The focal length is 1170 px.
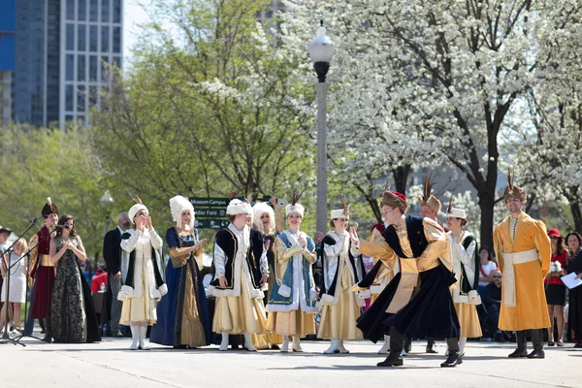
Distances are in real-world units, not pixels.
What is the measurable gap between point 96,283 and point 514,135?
12538 millimetres

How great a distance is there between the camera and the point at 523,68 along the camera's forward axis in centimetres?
2502

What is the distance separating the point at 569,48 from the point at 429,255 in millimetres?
15274

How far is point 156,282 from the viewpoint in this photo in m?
15.5

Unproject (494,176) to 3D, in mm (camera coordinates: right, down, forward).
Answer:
(4777, -422, 27547)

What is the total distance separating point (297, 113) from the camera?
30.1 metres

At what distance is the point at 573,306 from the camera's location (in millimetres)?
18125

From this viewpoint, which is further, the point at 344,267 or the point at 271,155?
the point at 271,155

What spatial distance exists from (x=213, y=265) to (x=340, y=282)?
206 centimetres

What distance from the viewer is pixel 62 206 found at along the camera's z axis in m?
52.6

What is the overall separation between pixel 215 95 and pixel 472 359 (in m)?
19.4

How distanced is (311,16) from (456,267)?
15678 millimetres

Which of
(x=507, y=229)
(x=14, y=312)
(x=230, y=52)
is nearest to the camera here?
(x=507, y=229)

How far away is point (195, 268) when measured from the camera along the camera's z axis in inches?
626

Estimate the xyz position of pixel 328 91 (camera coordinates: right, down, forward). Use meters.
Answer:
(0.94, -2.58, 29.50)

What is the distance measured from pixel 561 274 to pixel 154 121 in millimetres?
19631

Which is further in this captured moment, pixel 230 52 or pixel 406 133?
pixel 230 52

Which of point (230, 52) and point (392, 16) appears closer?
point (392, 16)

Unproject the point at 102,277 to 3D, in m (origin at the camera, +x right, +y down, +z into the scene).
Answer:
(-3.89, 1.73, 24.16)

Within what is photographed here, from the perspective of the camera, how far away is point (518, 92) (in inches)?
1022

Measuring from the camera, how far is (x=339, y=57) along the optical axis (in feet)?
91.6

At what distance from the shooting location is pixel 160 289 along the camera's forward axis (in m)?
15.4

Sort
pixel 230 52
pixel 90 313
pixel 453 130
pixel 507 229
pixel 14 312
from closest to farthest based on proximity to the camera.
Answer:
1. pixel 507 229
2. pixel 90 313
3. pixel 14 312
4. pixel 453 130
5. pixel 230 52
